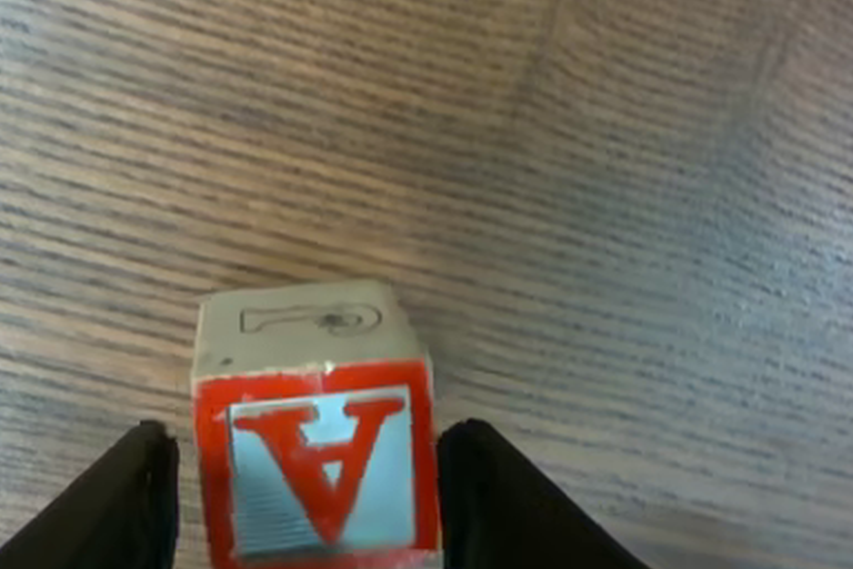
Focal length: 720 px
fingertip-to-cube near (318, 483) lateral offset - right by 1 millimeter
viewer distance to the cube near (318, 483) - 83 millimeters
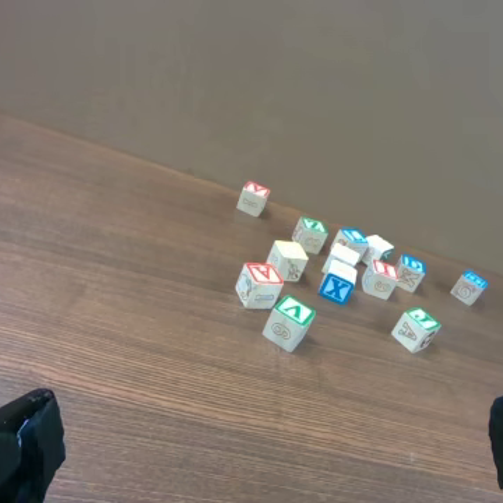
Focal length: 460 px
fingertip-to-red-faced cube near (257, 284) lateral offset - left by 24 millimeters
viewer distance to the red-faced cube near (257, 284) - 401 millimeters
